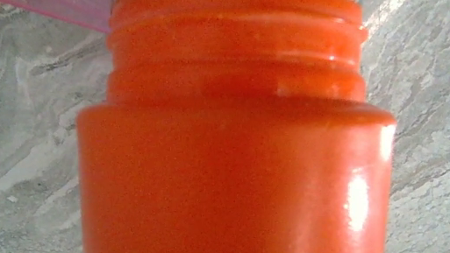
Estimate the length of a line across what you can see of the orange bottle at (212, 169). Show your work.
Real size ≈ 5.4 cm
Opposite edges: (81, 169), (389, 169)
Size in pixels = 389 - 81 = 308 px
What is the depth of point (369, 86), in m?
0.12
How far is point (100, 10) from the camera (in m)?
0.10
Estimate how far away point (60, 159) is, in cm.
11.3
